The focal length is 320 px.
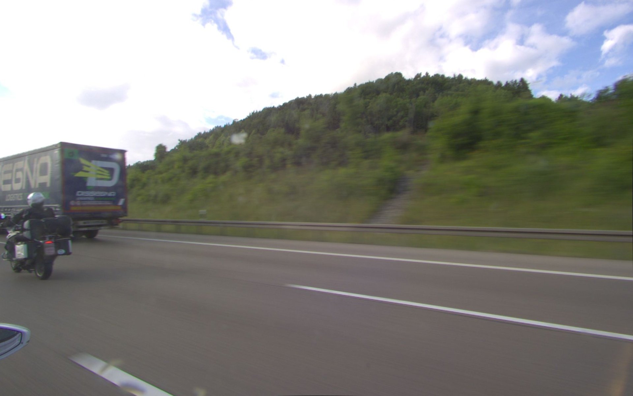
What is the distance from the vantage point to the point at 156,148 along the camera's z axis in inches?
1793

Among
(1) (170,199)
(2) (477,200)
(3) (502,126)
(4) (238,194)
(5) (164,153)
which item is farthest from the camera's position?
(5) (164,153)

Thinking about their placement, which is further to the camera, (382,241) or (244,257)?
(382,241)

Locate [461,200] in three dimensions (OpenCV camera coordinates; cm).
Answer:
(770, -18, 1726)

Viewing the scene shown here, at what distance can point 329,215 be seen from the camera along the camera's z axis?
1943 centimetres

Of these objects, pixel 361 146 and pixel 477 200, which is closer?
pixel 477 200

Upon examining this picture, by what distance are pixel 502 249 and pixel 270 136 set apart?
2756 cm

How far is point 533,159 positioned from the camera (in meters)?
18.2

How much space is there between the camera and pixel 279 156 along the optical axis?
32.1 meters

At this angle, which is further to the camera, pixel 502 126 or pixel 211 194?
pixel 211 194

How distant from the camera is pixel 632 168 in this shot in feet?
46.5

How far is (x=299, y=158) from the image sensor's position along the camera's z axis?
3196 cm

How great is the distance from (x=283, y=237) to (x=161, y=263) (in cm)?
832

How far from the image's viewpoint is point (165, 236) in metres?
16.7

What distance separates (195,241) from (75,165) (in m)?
5.28

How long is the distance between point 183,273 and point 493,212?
46.4 ft

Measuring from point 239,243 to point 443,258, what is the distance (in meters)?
8.05

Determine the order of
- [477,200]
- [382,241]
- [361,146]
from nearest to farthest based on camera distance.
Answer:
1. [382,241]
2. [477,200]
3. [361,146]

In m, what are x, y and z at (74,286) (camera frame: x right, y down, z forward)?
(-4.56, 1.49, 6.09)

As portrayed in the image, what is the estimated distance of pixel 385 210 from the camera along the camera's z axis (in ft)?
64.1

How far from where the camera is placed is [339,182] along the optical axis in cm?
2477

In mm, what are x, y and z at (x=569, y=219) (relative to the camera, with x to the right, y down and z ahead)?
(10709, 628, 13712)

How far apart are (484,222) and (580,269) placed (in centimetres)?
764
